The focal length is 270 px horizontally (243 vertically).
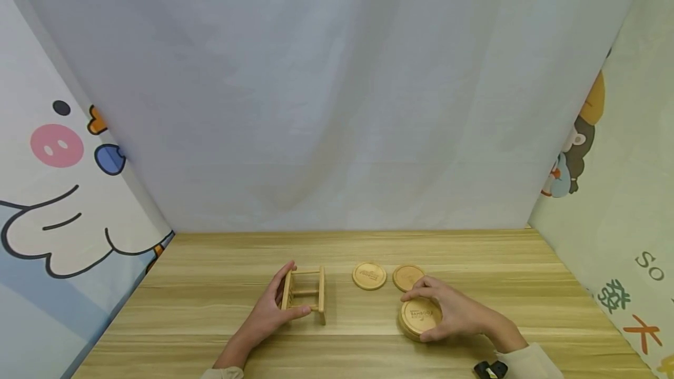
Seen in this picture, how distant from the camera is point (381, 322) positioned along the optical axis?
1.763ft

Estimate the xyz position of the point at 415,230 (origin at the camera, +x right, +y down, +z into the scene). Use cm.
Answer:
(20.5, 12.2, 74.4)

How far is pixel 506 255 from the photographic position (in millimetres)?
653

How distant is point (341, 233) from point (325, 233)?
43 mm

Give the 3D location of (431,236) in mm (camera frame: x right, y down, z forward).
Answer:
(240, 137, 717)

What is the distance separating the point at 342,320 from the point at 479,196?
0.474m

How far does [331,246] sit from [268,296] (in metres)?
0.230

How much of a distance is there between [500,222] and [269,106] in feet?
2.228

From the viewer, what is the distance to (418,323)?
0.493 m

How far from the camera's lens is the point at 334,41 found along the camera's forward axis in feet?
1.591

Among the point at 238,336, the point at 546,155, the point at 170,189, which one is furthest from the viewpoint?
the point at 170,189

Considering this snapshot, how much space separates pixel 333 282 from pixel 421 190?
1.085ft

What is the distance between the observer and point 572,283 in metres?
0.584

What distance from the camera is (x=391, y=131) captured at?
0.600m

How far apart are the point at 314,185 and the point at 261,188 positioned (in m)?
0.138

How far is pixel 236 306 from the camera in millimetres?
582

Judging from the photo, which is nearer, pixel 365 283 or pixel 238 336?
pixel 238 336

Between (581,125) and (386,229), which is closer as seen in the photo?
(581,125)

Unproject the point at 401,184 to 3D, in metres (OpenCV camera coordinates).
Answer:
(0.151, -0.018, 0.674)

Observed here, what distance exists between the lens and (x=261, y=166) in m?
0.662

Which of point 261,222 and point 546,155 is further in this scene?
point 261,222

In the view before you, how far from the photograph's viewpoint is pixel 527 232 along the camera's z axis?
2.368 ft

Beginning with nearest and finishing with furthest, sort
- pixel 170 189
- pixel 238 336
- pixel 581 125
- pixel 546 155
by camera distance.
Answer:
pixel 238 336, pixel 581 125, pixel 546 155, pixel 170 189
